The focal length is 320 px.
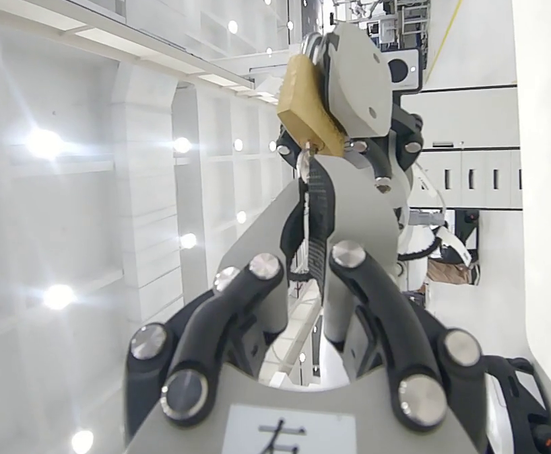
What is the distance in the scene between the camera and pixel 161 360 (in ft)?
0.279

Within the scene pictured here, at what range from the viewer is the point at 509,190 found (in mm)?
1745

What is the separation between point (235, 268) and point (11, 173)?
12.652 ft

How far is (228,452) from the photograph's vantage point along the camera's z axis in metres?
0.067

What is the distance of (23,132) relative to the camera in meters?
3.063

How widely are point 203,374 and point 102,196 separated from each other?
4426 millimetres

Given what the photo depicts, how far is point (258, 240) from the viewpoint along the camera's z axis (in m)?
0.113

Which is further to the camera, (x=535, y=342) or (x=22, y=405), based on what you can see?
(x=22, y=405)

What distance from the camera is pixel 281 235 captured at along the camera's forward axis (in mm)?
116

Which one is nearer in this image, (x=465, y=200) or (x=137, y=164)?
(x=465, y=200)

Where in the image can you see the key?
[304,165]

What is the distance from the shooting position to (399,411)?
0.069 metres

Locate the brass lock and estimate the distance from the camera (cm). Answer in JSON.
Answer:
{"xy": [307, 103], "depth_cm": 15.1}

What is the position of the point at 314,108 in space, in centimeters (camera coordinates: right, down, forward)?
(2.0, -5.9, 15.5)

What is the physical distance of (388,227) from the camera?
0.110 m

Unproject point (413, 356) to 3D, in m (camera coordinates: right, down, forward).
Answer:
(0.032, 0.030, 0.077)

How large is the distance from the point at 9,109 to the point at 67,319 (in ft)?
7.589

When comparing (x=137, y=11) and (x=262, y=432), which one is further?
(x=137, y=11)

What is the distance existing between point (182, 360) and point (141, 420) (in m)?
0.015
